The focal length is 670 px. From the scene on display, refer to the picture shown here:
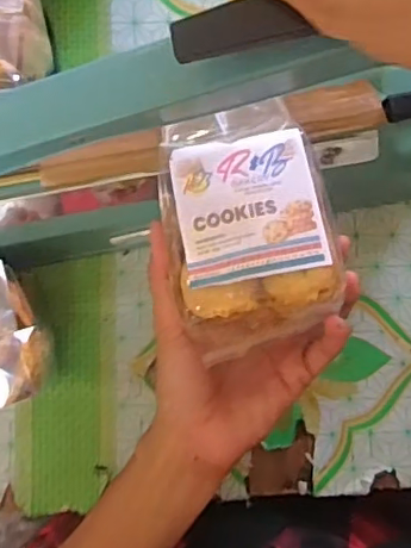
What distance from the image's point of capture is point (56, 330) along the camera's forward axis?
47.5 cm

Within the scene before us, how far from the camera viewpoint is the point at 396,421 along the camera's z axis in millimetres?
456

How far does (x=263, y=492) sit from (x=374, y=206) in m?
0.210

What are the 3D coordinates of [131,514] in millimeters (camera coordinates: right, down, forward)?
(-40, 132, 385)

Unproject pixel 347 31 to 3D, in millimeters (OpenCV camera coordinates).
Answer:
(47, -81, 218)

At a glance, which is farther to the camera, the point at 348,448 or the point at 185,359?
the point at 348,448

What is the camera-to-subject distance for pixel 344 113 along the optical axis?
0.388 m

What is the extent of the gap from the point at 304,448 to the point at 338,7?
31.5 cm

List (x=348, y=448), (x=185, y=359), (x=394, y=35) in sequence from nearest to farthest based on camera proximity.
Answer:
(x=394, y=35)
(x=185, y=359)
(x=348, y=448)

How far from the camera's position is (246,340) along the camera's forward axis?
365 mm

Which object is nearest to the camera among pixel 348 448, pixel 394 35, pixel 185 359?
pixel 394 35

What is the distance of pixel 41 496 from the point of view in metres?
0.457

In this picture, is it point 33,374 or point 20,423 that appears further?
point 20,423

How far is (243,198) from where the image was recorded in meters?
0.333

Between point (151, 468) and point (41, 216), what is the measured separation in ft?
0.595

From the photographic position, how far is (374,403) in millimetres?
457

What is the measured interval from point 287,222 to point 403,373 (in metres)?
0.187

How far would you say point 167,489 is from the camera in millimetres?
384

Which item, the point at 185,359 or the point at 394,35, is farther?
the point at 185,359

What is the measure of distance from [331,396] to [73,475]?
7.04 inches

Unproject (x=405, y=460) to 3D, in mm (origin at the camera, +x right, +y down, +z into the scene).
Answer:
(134, 125, 453)

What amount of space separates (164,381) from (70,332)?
113 mm

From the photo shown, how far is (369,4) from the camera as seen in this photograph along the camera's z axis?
0.686 ft
